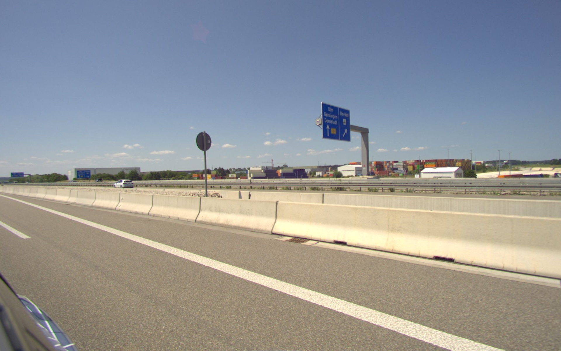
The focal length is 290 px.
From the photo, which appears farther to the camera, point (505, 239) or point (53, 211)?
point (53, 211)

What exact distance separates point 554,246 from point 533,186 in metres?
18.4

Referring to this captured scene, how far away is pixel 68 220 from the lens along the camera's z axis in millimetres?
11217

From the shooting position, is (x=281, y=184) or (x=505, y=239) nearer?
(x=505, y=239)

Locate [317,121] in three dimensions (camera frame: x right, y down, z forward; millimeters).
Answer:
(4594, -5753, 32627)

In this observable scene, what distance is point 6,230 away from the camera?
8886mm

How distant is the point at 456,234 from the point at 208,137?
9.43 m

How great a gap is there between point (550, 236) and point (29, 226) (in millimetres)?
13590

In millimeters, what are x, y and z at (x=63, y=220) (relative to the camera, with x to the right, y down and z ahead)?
(-8170, 1711, 11219)

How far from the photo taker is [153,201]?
12.3m

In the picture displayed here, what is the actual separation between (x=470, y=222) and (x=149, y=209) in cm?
1137

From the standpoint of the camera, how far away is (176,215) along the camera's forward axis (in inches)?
424

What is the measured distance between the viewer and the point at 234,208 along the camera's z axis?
8.83m

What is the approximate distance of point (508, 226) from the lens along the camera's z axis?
4.55m

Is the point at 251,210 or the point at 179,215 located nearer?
the point at 251,210

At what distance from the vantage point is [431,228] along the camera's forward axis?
5260 millimetres

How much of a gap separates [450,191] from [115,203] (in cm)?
2310

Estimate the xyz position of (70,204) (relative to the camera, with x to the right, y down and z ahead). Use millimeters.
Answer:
(-13227, 1892, 18729)

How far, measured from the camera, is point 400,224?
5.61 metres

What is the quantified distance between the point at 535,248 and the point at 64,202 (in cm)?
2472

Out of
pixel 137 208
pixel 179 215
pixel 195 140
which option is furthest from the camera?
pixel 137 208

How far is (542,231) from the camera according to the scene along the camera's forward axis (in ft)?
14.1

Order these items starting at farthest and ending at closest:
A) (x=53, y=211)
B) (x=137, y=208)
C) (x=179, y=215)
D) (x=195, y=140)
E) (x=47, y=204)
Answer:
(x=47, y=204) > (x=53, y=211) > (x=137, y=208) > (x=195, y=140) > (x=179, y=215)
